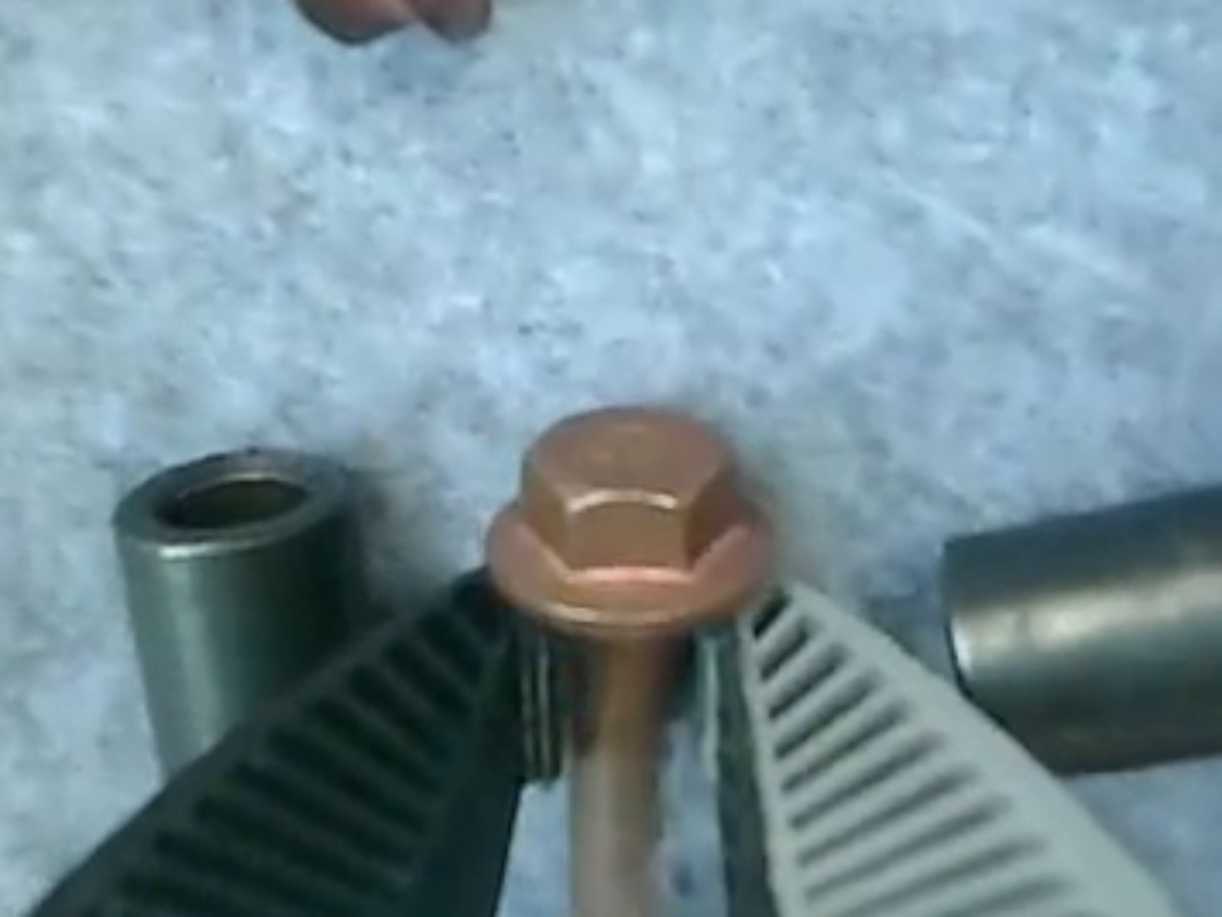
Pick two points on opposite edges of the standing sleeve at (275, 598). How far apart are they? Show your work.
True span ~ 1.7 cm
Edge pixels: (128, 624), (369, 582)
Span in the image = sqrt((369 - 128)**2 + (624 - 582)**2) = 245 px
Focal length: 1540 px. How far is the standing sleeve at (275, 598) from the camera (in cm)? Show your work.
Depth = focal length * true span / span in the image = 1540 * 1.7 / 245 = 10.7 cm
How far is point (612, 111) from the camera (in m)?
0.11
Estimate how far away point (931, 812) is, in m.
0.09
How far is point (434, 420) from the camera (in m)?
0.12
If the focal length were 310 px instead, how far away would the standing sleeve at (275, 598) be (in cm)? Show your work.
Depth = focal length * true span / span in the image = 310 * 1.7 / 245 = 2.2 cm
